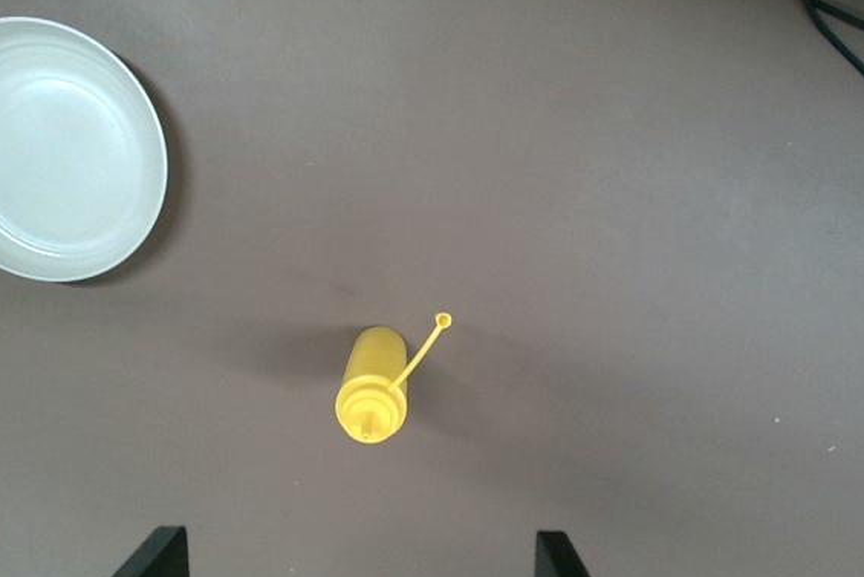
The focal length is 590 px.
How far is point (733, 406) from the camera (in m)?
0.55
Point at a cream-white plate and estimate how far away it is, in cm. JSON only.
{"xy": [40, 153], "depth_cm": 47.9}
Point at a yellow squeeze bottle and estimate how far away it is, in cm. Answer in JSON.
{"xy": [369, 406], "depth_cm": 38.2}
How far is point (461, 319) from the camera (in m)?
0.52
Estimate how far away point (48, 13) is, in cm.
45.9
